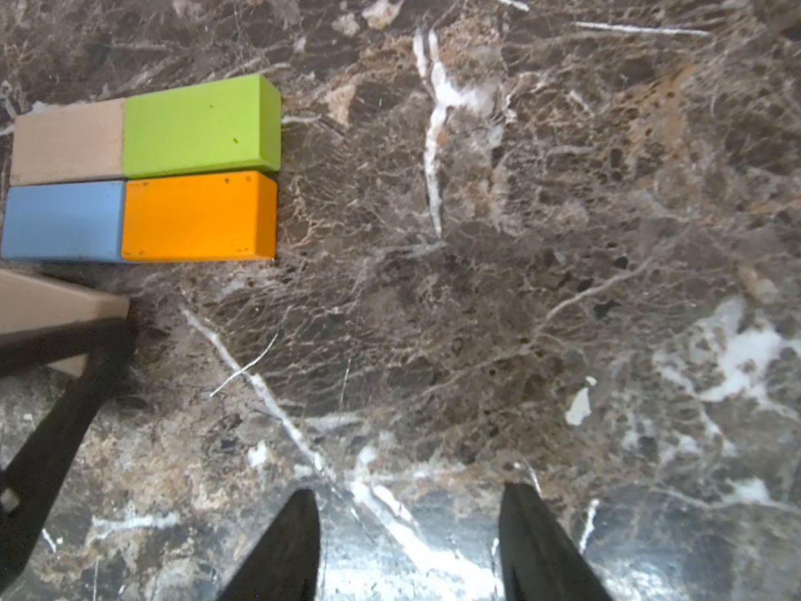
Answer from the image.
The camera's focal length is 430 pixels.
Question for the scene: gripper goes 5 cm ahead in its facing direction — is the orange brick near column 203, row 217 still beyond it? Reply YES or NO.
YES
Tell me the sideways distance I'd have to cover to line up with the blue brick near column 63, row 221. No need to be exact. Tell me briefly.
Approximately 14 cm to the left.
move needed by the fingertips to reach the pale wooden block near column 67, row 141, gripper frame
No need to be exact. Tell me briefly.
You'd move 14 cm to the left, 5 cm up and 11 cm forward.
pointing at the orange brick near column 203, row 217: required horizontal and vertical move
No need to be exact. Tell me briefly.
Translate 8 cm to the left and 3 cm up.
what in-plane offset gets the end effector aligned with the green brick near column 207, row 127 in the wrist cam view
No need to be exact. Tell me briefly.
8 cm to the left and 6 cm up, then it's aligned.
